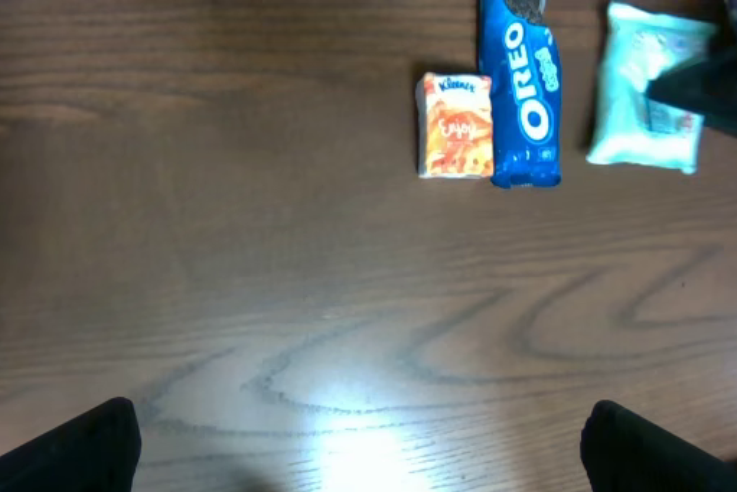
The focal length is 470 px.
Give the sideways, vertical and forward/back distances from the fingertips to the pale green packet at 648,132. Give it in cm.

23.1 cm to the right, 0.2 cm up, 30.6 cm forward

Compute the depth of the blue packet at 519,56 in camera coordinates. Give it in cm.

33.9 cm

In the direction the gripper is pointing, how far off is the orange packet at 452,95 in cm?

28.4 cm

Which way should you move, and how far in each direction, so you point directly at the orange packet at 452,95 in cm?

6.8 cm to the right, 3.1 cm up

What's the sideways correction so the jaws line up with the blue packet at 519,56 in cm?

11.8 cm to the right

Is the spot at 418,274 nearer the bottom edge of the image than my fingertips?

no

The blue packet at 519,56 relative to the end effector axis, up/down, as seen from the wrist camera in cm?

5.6 cm up

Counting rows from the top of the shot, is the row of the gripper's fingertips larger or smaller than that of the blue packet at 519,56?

larger

